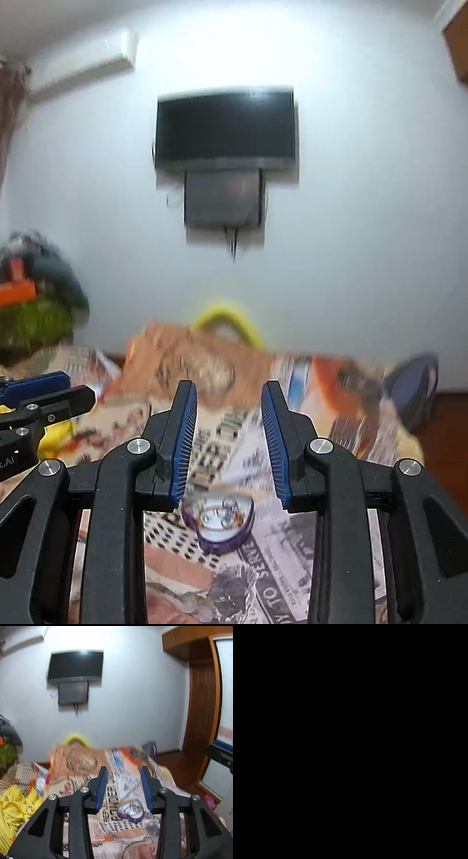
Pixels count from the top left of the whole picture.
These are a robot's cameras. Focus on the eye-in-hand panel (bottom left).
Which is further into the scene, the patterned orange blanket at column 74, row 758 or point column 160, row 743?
Point column 160, row 743
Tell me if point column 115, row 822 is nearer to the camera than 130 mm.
No
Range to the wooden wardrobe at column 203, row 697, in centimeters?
140.0 cm
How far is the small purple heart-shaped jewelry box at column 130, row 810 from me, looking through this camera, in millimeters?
347 mm
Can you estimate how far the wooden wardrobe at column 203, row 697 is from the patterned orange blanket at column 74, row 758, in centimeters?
216.1 cm
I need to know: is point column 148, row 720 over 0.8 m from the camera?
Yes
